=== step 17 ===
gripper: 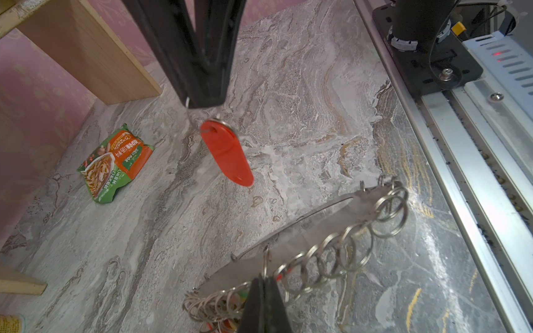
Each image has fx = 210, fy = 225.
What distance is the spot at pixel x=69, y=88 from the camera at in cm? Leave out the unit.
56.9
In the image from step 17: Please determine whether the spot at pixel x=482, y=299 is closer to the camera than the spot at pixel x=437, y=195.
yep
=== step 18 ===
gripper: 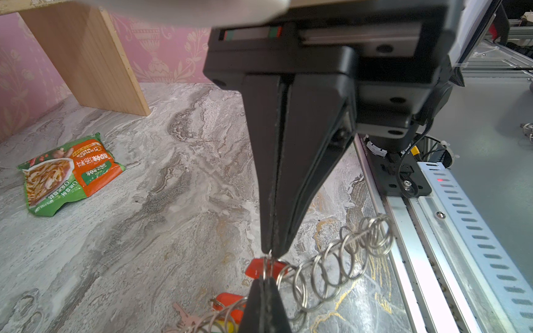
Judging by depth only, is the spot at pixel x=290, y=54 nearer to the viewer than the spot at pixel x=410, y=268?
yep
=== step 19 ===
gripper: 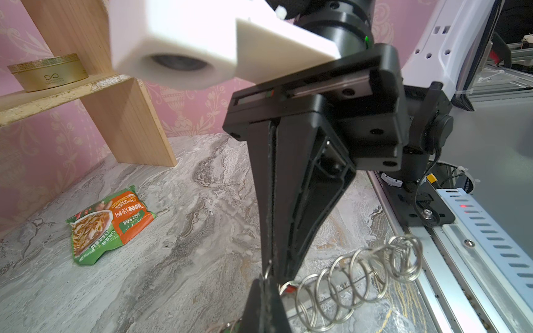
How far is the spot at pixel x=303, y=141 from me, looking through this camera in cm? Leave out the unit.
9.9
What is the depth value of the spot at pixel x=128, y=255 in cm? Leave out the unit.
32.4
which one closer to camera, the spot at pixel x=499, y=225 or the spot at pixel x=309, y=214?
spot at pixel x=309, y=214
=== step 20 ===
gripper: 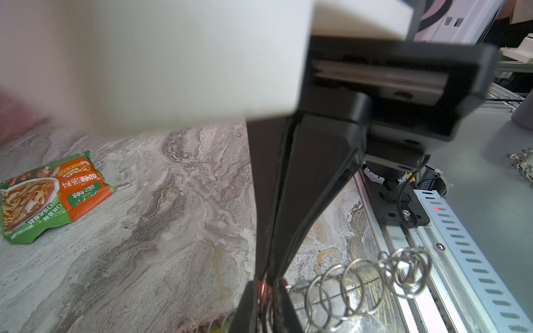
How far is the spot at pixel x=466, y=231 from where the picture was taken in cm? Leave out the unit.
29.2
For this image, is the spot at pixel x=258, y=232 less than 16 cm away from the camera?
yep
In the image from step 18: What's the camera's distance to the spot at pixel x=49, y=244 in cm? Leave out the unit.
26.1
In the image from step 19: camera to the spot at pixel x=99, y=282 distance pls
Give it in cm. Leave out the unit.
29.3
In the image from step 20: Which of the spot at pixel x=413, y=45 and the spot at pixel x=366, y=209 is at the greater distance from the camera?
spot at pixel x=366, y=209
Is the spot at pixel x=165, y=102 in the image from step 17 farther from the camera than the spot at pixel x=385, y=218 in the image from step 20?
yep
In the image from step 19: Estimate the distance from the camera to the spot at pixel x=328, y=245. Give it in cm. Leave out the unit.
29.1
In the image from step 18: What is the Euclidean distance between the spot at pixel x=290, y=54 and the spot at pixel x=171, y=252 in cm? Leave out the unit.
25.1
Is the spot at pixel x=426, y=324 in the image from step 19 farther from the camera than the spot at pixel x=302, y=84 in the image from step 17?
nope
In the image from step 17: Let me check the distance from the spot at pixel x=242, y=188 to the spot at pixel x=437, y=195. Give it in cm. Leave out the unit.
20.6
